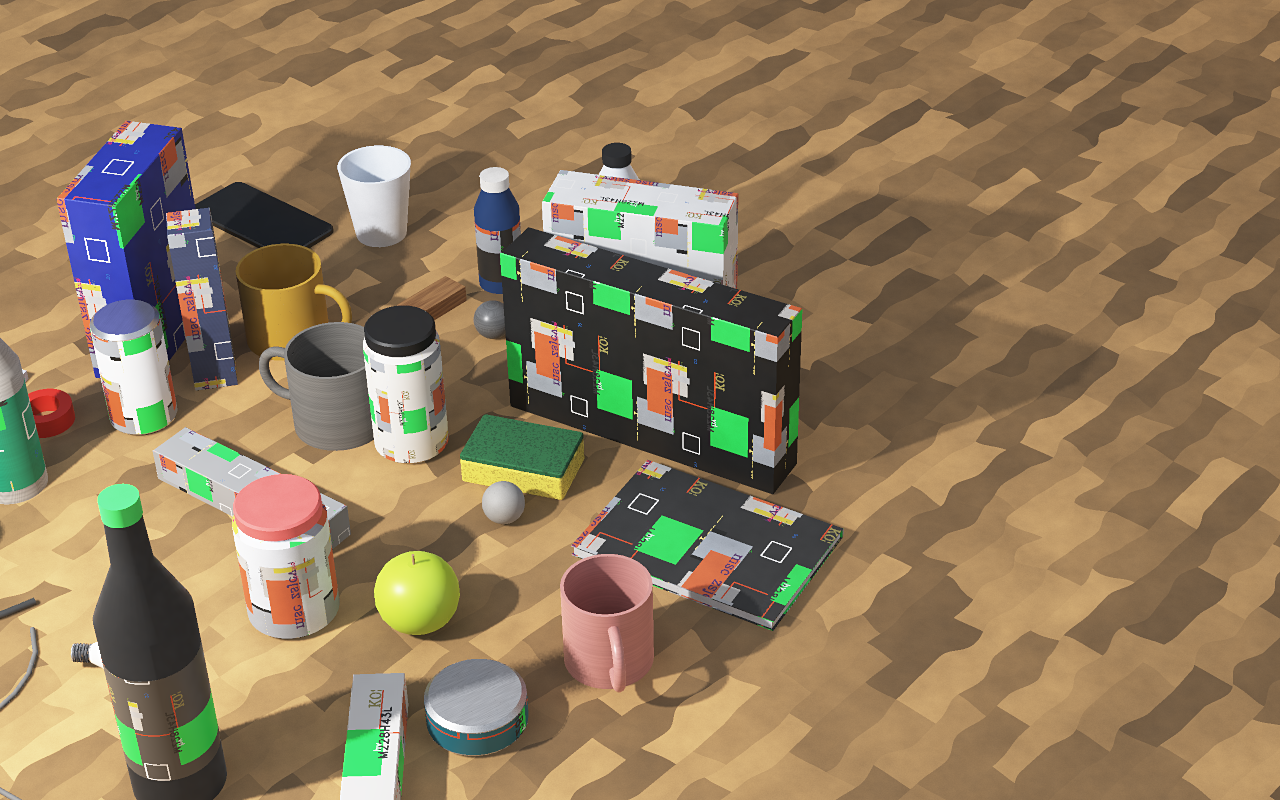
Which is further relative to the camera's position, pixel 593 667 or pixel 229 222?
pixel 229 222

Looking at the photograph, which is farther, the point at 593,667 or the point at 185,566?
the point at 185,566

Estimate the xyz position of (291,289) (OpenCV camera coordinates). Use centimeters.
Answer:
(-34.8, -11.0, 214.2)

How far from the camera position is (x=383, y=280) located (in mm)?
2302

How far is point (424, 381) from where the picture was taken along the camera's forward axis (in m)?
1.997

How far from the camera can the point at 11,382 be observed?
1949 mm

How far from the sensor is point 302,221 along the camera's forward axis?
238.2 centimetres

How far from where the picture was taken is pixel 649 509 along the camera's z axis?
6.494 feet

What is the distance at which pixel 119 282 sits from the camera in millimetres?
2085

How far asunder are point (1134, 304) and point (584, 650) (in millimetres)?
785

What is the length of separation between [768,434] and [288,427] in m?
0.482

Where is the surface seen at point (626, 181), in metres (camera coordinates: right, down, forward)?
(-0.013, -0.209, 2.050)

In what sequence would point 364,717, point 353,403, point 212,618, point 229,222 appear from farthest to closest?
point 229,222 → point 353,403 → point 212,618 → point 364,717

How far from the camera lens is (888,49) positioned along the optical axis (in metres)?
2.687

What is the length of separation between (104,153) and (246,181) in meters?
0.369

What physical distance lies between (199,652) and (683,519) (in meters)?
0.503

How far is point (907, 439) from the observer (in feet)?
6.800
